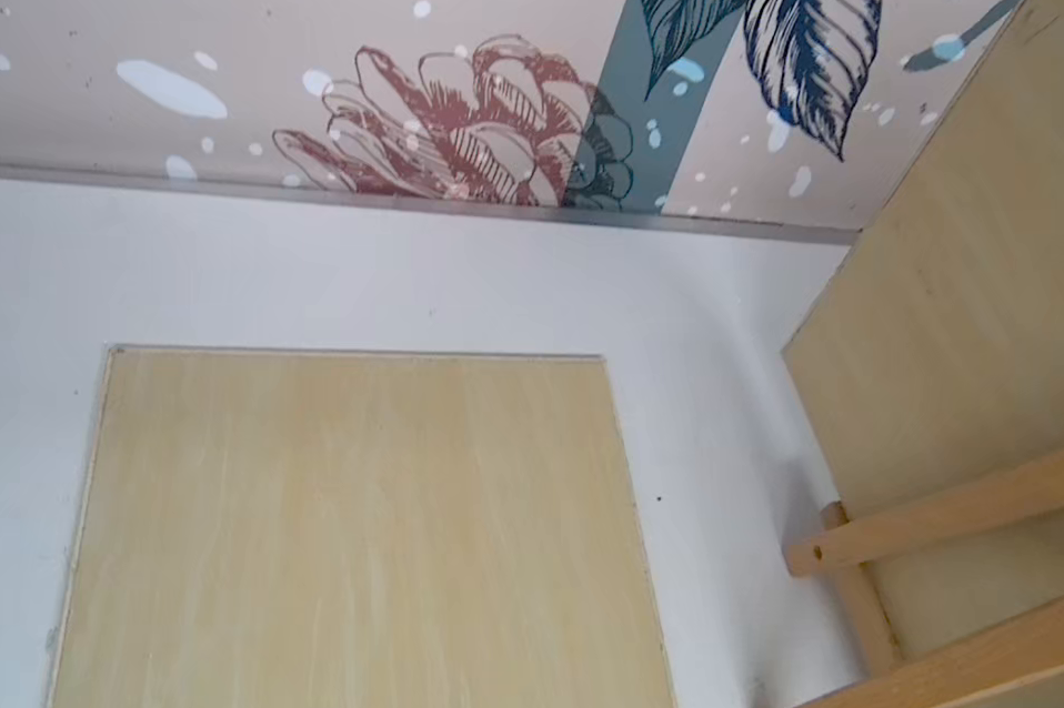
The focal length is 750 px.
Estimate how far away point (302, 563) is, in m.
0.38
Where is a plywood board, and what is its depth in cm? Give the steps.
Position in the image: (358, 564)
Endpoints: (53, 692), (667, 687)
Span in pixels = sqrt((667 - 53)^2 + (692 - 687)^2) = 614 px
True span: about 29.0 cm
Distance from the camera = focal length * true span / span in pixels = 750 * 29.0 / 614 = 35.4 cm
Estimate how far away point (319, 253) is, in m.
0.49
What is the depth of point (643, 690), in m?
0.38
